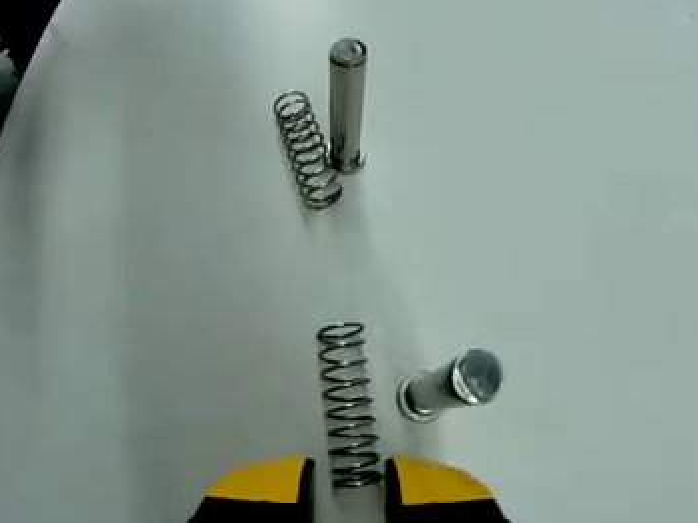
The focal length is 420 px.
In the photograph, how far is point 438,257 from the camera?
0.155 meters

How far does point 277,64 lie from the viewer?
0.192 meters

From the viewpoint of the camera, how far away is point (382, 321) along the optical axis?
0.145m

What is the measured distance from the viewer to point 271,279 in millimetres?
149

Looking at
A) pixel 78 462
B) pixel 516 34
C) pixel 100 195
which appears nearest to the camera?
pixel 78 462

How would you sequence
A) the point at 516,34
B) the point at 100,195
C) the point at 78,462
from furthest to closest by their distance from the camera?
the point at 516,34, the point at 100,195, the point at 78,462

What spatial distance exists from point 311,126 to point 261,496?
0.458 ft

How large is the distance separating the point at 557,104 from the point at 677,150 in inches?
3.41

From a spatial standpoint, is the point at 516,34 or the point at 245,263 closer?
the point at 245,263

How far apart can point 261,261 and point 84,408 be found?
89 mm

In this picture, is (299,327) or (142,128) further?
(142,128)

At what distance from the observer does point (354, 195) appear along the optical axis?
164 millimetres

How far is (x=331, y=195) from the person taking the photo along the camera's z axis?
16.0 centimetres

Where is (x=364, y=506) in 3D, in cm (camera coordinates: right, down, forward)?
(0.5, 8.0, 12.1)

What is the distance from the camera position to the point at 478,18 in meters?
0.216

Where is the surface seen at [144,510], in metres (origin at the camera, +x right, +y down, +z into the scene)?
(-0.071, 0.086, 0.115)

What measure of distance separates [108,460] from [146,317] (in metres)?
0.056

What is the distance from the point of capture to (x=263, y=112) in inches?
7.05

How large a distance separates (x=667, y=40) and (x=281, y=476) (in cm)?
39.5

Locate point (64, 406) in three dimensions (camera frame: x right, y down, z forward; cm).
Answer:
(-10.8, 5.5, 12.6)

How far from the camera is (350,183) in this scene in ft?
0.544

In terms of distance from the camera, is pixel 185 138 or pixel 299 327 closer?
pixel 299 327

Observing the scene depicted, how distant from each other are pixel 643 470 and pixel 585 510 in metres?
0.032
